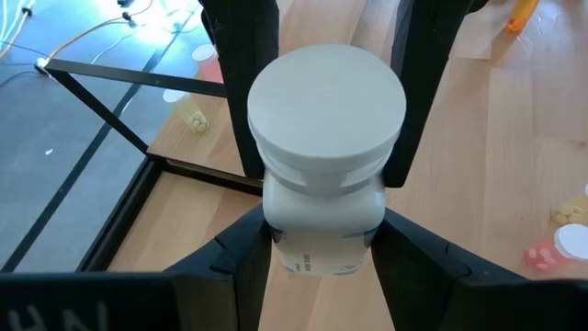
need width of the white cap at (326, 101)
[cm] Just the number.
3.5

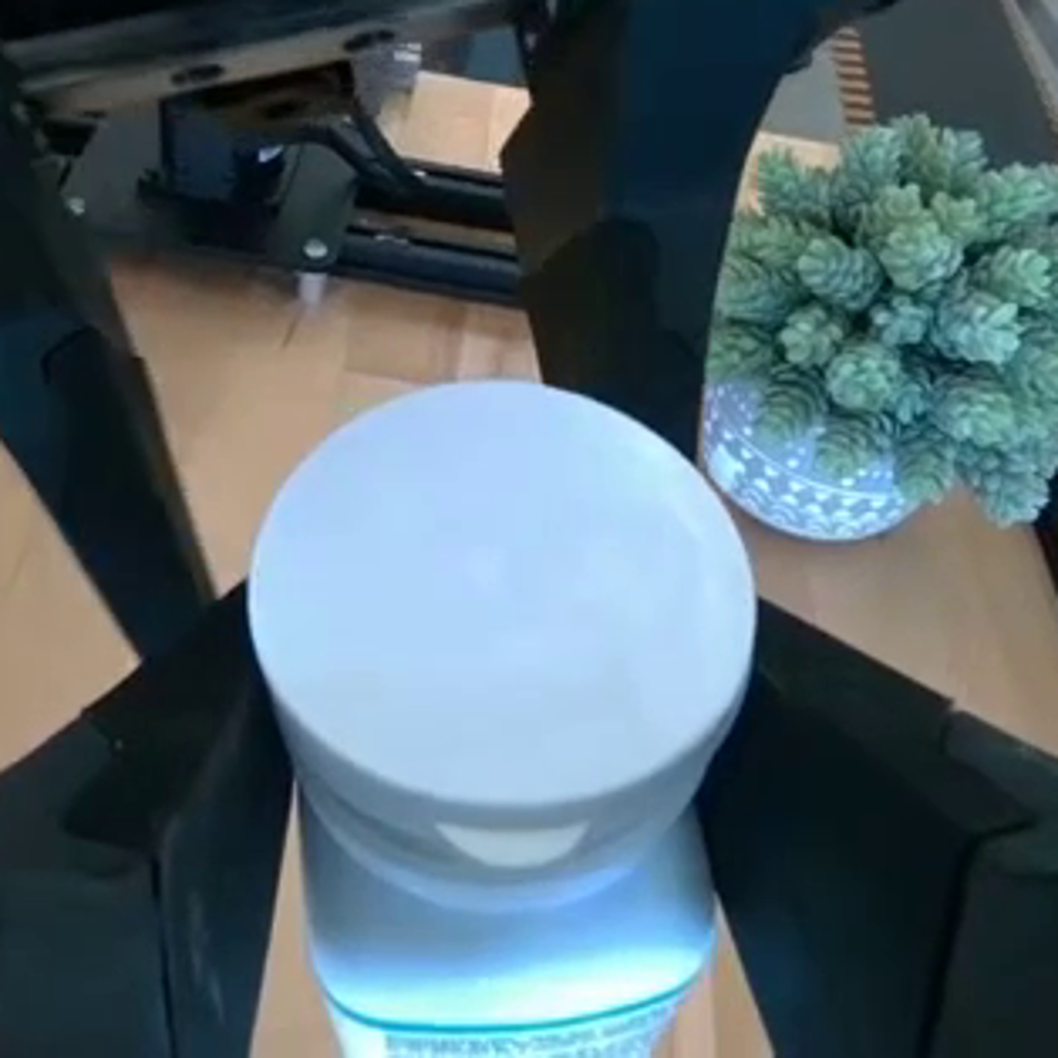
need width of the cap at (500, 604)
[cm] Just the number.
3.7

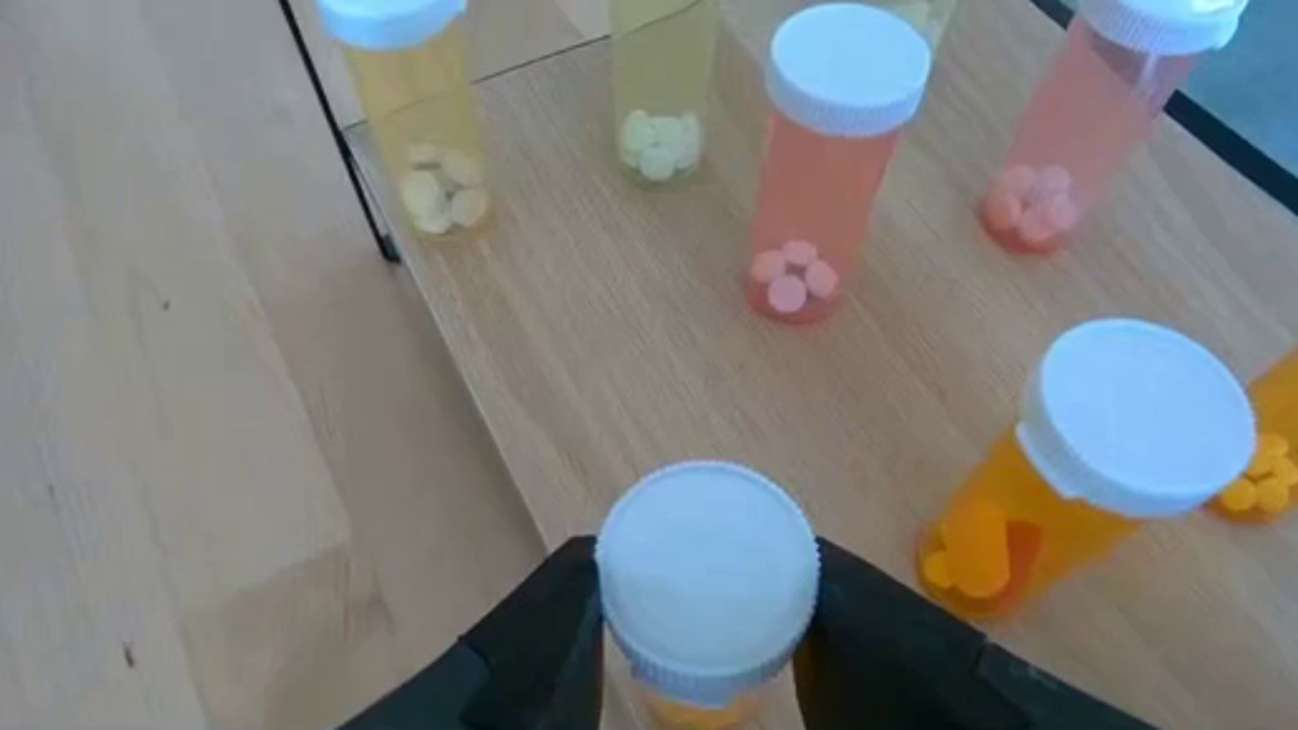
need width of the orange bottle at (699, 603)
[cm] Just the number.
2.6

